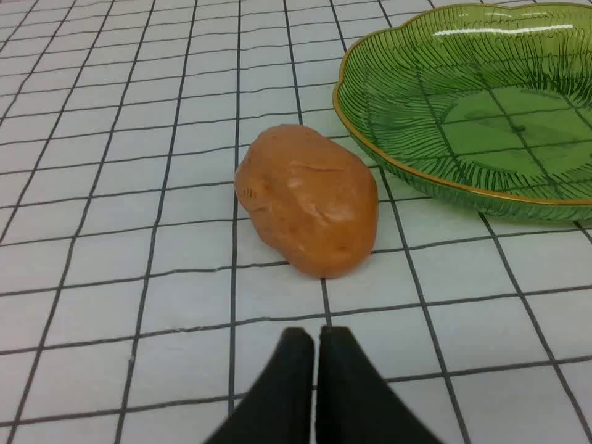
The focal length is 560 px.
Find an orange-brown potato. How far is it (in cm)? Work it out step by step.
Location: (308, 201)
Opposite edges: (249, 148), (371, 250)
Span in the image = sqrt((371 - 249)**2 + (250 - 148)**2) = 159 px
Actual span ~ 8.3 cm
Distance from the camera = focal length * actual span / span in the image = 560 * 8.3 / 159 = 29.2 cm
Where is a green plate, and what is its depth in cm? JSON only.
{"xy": [517, 111], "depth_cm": 39.7}
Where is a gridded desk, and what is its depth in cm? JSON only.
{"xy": [61, 185], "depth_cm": 37.1}
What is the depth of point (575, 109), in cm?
39.3
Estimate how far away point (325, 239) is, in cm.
27.0
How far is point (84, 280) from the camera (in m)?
0.305
